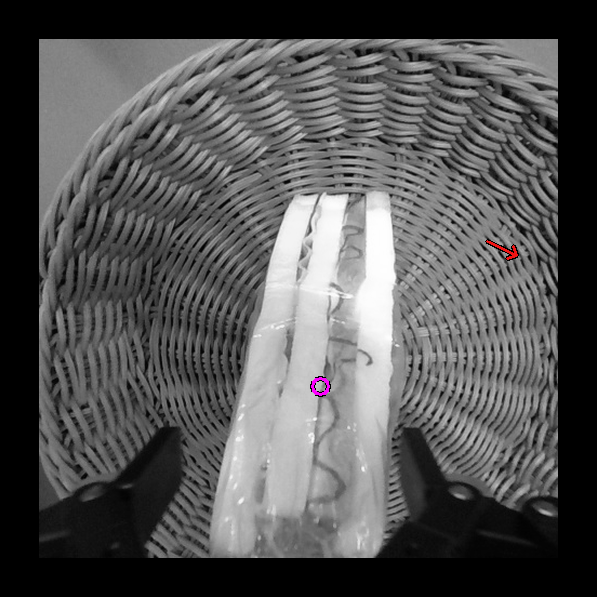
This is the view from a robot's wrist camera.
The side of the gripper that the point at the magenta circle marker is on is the right.
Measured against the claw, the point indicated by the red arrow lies right.
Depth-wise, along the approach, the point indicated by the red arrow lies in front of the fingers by 6 centimeters.
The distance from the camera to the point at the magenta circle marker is 14 centimeters.
